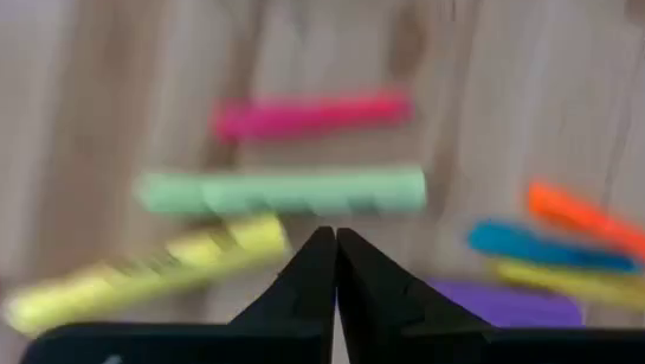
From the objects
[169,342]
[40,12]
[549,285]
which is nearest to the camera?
[169,342]

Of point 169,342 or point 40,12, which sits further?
point 40,12

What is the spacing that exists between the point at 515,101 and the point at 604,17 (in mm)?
56

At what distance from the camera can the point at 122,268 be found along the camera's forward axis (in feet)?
0.501

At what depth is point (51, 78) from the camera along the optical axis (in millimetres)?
157

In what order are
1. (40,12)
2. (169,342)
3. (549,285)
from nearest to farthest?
1. (169,342)
2. (40,12)
3. (549,285)

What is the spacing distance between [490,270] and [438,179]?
5.0 centimetres

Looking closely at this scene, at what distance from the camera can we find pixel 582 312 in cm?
18.7

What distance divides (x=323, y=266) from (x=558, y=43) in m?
0.166

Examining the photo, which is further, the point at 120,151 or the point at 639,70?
the point at 639,70

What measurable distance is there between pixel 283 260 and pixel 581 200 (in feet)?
0.462

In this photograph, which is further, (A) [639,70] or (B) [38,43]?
(A) [639,70]

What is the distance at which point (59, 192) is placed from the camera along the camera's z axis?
0.525 feet

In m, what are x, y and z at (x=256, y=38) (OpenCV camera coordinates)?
(-0.029, -0.062, 0.165)

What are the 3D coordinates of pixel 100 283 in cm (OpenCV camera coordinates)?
(-9.0, 4.1, 15.0)

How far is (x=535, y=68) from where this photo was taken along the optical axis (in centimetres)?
17.8

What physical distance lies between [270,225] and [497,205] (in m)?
0.105

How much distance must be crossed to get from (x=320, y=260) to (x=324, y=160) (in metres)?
0.092

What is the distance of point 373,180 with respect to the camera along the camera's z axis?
0.517 ft

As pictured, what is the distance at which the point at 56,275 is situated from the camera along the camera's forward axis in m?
0.162

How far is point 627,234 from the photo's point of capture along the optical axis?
18.0 cm

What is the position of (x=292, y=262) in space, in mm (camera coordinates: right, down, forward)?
(-6, 17, 81)

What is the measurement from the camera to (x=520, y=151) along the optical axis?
0.179 metres
